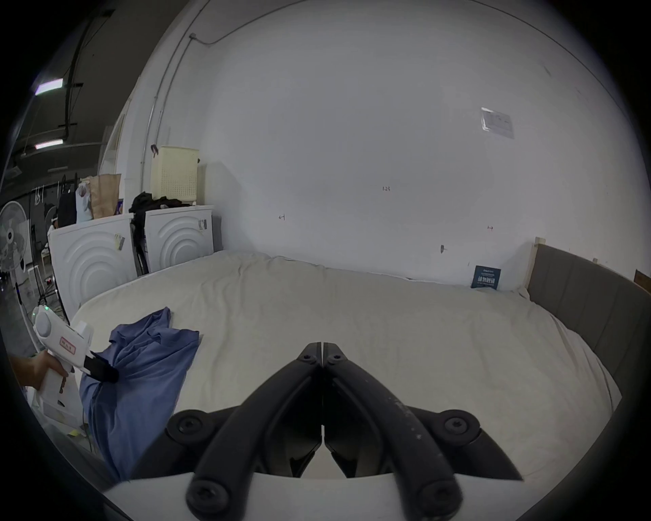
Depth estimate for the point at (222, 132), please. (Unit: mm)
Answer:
1267
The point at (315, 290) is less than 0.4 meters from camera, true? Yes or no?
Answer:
No
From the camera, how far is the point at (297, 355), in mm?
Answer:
401
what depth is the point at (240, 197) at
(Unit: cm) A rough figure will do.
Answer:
132
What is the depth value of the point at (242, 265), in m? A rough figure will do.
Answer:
0.97
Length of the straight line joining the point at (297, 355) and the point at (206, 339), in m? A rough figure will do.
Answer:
0.24
